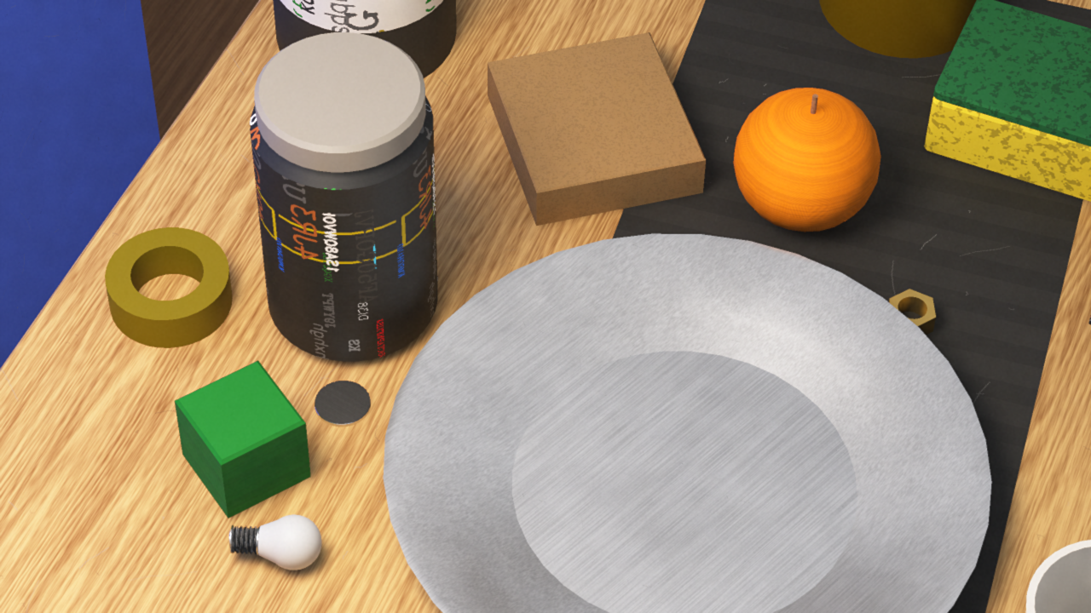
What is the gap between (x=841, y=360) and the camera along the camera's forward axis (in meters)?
1.134

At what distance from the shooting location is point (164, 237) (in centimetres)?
116.5

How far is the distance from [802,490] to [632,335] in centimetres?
10.7

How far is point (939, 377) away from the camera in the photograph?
111.7 cm

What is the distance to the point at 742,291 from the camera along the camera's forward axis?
115.5cm

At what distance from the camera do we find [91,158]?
1621mm

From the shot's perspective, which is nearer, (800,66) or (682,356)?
(682,356)

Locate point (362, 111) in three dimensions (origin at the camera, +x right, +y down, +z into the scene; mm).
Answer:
(-74, -78, 1054)

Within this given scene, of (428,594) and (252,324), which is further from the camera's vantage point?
(252,324)

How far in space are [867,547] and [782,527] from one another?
0.036 metres

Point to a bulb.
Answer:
[279,541]

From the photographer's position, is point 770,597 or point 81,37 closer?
point 770,597

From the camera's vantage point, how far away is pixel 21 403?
3.696 feet

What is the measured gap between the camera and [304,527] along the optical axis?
1.061m

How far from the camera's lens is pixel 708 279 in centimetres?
115.7

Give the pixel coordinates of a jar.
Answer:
[346, 195]

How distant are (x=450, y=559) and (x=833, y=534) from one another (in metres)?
0.160

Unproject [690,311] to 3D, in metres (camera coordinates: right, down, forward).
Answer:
(0.064, 0.002, 1.152)

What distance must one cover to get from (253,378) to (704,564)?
0.661 ft
